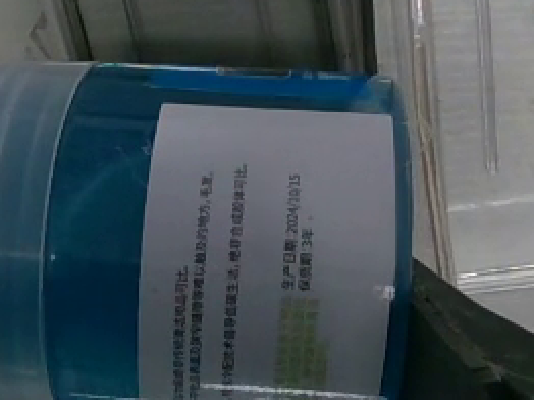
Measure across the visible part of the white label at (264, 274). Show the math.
True size ≈ 3.4 cm
Edge pixels: (142, 267), (392, 282)
Apparent size = √((392 − 142)² + (282 − 267)²) = 250 px
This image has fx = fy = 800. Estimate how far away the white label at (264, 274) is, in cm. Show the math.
Distance = focal length × true size ÷ apparent size = 800 × 3.4 ÷ 250 = 10.9 cm
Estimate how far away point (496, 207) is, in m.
0.214
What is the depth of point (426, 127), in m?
0.207
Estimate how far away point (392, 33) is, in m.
0.197
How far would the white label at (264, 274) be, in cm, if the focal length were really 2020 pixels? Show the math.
Distance = focal length × true size ÷ apparent size = 2020 × 3.4 ÷ 250 = 27.5 cm
